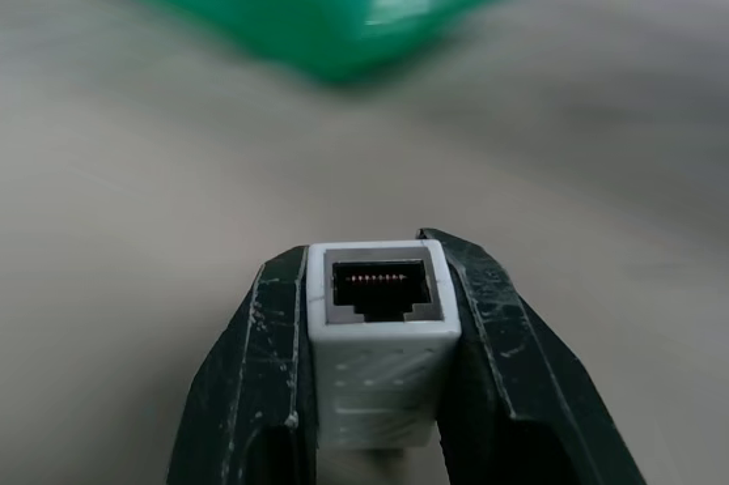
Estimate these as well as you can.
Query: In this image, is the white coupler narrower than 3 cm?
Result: Yes
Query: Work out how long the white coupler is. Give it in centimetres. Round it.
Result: About 3 cm
